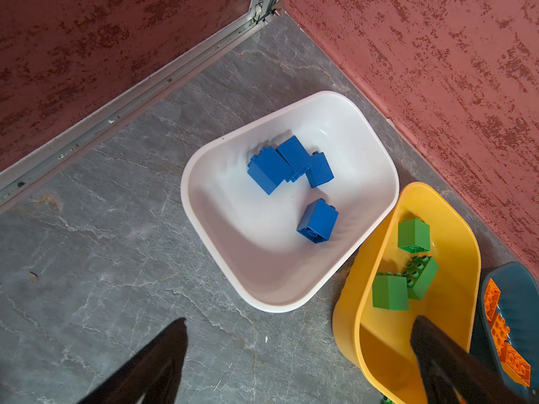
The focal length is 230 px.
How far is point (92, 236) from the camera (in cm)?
20.9
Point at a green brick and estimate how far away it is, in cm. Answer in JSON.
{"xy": [413, 229], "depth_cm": 33.7}
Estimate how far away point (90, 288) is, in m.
0.200
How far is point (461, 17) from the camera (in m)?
0.300
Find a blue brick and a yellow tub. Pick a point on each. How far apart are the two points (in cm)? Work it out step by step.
Blue brick: at (318, 174), depth ~ 30.9 cm
Yellow tub: at (373, 331), depth ~ 30.0 cm
Difference in the image plane ~ 20.7 cm
Depth difference = 30.9 - 30.0 = 0.9 cm
Distance = sqrt(difference in the image plane**2 + depth difference**2) = sqrt(20.7**2 + 0.9**2) = 20.7 cm
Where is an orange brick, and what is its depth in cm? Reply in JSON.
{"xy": [516, 366], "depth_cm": 36.6}
